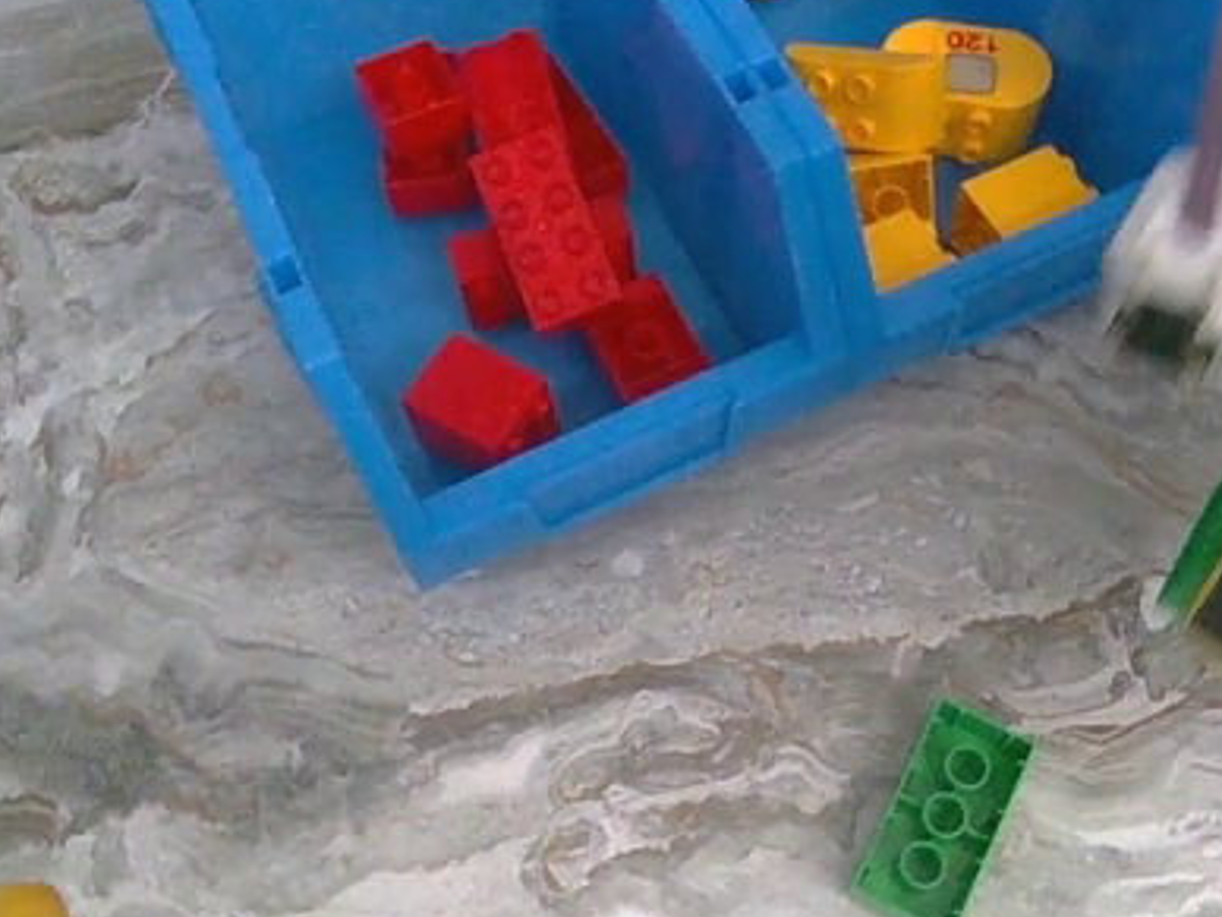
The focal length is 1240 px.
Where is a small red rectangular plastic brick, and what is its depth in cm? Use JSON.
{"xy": [477, 404], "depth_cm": 40.9}
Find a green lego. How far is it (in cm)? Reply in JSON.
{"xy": [933, 846], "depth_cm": 35.7}
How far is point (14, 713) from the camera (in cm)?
40.7
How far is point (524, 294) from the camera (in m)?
0.413
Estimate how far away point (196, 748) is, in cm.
40.0
